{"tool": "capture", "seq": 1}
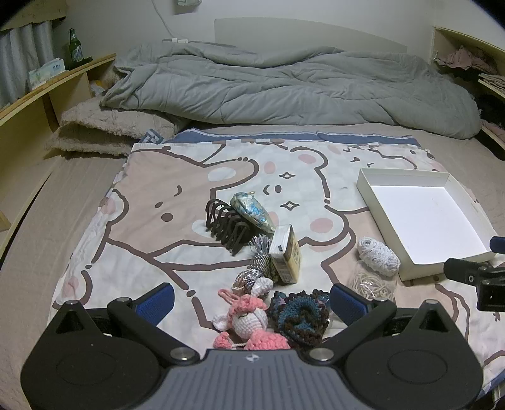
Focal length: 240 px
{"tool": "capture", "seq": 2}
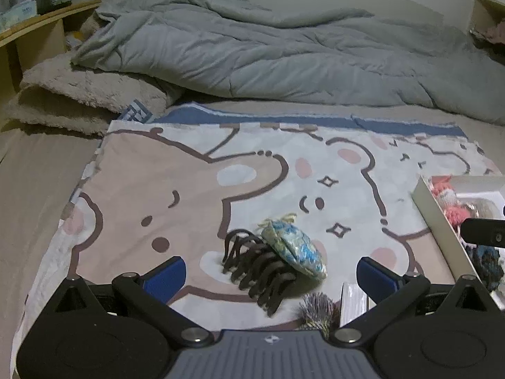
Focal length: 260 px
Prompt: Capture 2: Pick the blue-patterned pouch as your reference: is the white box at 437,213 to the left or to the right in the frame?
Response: Right.

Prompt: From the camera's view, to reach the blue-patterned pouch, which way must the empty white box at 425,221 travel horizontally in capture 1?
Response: Left.

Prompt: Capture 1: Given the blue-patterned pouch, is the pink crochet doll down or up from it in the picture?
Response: Down.

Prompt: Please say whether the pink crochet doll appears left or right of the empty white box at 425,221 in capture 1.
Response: Left.

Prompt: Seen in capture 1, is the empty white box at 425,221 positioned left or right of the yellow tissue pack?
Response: Right.

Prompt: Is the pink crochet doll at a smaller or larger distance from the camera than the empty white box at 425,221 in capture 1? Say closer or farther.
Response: Closer.

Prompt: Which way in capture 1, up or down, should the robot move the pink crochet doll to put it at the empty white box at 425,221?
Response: Up.

